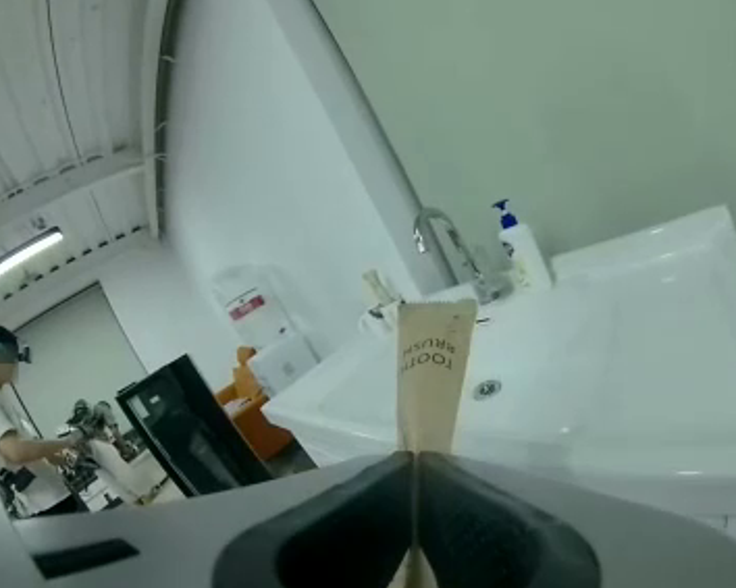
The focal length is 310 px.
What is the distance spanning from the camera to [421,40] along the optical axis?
717 millimetres

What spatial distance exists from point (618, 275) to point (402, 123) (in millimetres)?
741

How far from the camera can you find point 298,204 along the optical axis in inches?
47.26

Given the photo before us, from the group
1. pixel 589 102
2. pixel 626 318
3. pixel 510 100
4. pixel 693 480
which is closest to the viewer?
pixel 693 480

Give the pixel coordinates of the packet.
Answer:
[433,370]

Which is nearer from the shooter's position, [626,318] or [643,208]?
[626,318]

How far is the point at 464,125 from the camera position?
0.749 meters

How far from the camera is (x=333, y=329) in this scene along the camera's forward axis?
1474 mm

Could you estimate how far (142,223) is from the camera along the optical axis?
3859 millimetres

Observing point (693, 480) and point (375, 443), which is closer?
point (693, 480)

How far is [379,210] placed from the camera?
0.915 meters

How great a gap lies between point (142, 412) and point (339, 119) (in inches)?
59.13

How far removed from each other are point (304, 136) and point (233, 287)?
1000 millimetres

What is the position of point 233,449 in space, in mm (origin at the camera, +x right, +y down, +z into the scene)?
(-682, 760, 1450)

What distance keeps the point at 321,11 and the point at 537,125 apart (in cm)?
87.8

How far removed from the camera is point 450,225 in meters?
0.663

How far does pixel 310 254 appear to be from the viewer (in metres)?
1.304

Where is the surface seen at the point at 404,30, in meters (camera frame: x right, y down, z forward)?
(0.073, -0.746, 0.733)

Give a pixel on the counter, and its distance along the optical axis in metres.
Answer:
(712,366), 0.177 metres
